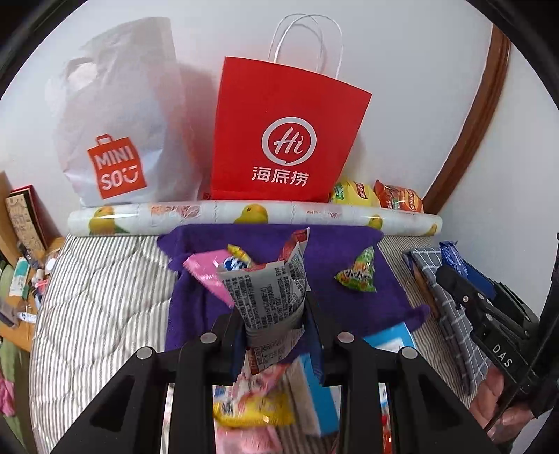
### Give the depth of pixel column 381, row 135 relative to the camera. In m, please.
0.433 m

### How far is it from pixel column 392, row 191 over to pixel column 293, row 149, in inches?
13.6 in

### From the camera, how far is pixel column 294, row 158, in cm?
32.5 cm

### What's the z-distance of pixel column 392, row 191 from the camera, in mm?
505 mm

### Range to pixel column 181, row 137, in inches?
10.5 in

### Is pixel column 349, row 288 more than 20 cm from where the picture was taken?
Yes

